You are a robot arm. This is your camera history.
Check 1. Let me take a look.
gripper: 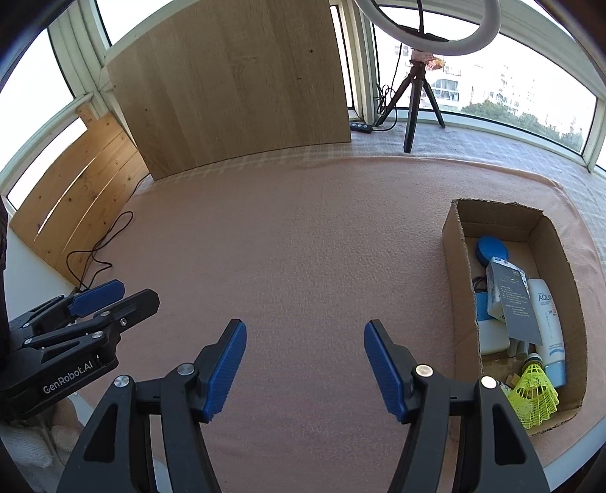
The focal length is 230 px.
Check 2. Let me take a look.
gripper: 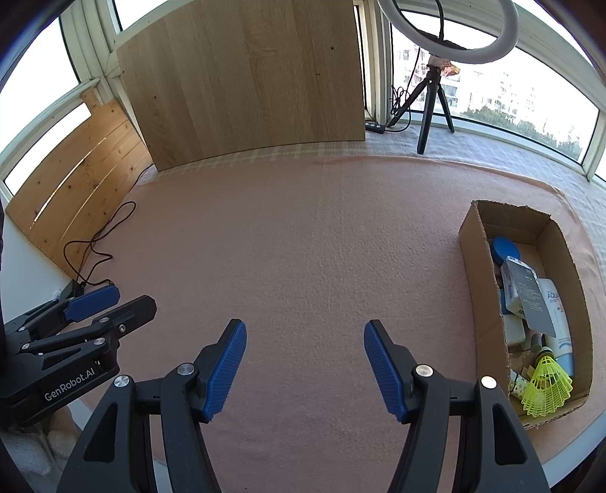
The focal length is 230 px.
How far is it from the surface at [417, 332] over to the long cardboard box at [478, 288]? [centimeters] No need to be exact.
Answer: 9 cm
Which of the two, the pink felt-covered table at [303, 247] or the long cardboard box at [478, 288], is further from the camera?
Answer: the pink felt-covered table
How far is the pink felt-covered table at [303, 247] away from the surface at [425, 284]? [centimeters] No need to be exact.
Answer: 16 cm
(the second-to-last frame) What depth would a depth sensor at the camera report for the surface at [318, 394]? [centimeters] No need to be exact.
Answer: 21 cm
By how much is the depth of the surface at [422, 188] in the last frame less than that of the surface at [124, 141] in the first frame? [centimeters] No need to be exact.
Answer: 16 cm
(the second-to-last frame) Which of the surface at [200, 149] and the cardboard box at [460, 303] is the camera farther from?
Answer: the surface at [200, 149]
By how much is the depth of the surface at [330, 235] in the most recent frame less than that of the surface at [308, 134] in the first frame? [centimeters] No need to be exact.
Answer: 13 cm
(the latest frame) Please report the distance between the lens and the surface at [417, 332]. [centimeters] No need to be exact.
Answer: 22 cm
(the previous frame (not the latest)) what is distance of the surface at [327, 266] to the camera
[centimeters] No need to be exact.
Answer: 29 cm
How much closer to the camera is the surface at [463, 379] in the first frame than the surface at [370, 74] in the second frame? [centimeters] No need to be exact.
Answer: 22 cm
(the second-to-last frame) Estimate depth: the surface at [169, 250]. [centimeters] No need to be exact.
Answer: 37 cm
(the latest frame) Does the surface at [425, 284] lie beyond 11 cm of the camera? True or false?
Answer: true
